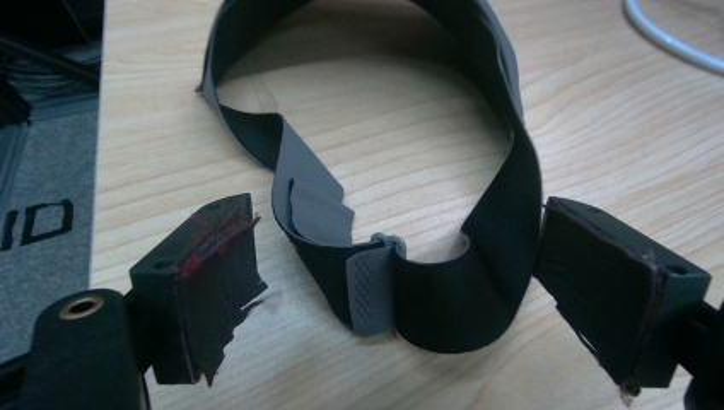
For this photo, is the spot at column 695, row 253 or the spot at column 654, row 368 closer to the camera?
spot at column 654, row 368
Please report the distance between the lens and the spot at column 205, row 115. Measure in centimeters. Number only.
19
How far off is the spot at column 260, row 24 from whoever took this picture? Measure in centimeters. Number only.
20
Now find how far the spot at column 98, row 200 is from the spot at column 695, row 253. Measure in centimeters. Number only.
24
